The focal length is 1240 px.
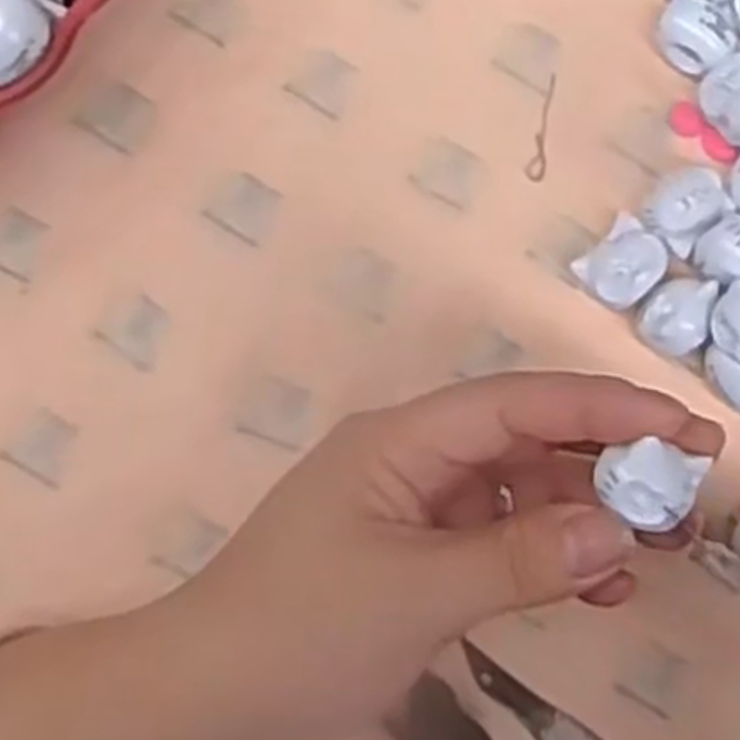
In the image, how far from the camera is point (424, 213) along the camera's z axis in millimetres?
366

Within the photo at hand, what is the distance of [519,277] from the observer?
1.199ft

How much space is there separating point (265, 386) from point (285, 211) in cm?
5.1

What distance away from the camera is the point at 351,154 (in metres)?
0.367

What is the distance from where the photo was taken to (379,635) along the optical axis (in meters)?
0.279

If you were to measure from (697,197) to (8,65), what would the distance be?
190mm

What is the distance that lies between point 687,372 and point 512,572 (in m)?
0.110

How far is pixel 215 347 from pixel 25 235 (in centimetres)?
6.2

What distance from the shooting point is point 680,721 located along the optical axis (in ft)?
1.189

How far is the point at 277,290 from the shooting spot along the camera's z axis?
36.5cm

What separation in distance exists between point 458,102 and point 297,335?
0.084 metres

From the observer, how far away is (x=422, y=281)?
365 millimetres

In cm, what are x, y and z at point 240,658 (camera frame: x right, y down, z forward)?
(-2.7, 6.2, 28.2)

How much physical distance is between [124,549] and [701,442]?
16.6 centimetres

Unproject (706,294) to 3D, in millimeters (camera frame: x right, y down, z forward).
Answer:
(97, -22, 349)

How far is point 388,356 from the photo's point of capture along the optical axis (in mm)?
365

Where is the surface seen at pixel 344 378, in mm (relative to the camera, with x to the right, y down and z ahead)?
(-7, 2, 364)

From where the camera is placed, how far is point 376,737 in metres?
0.354
